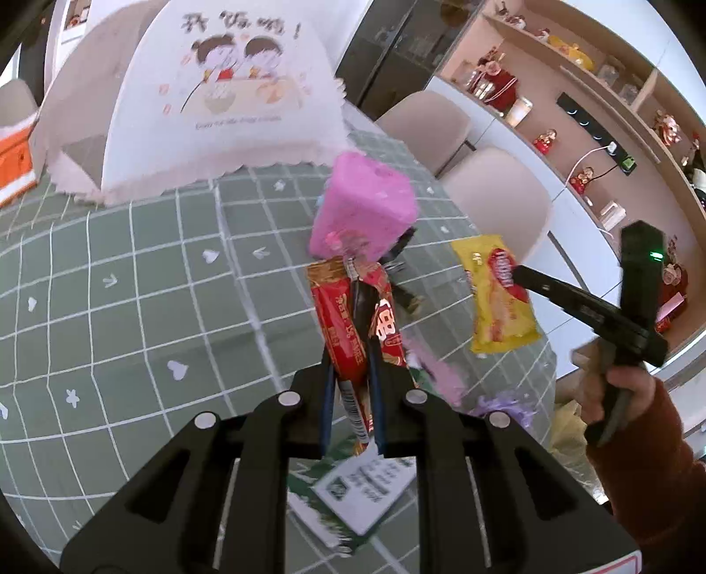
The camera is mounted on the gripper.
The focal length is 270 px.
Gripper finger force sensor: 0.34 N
What distance is the spot at (436, 371) from the camera at?
=> around 0.256 metres
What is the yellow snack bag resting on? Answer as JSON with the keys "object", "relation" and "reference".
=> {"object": "yellow snack bag", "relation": "on", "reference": "tablecloth"}
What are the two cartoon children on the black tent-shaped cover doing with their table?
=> The tent-shaped cover with the cartoon children is white, not black; the children are shown at the table.
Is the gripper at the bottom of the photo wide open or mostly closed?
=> Mostly closed
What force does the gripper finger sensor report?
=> The gripper finger sensor reports a force of 0.34 N.
From the camera, how far is the pink lidded bin at (362, 217)?
=> around 0.219 metres
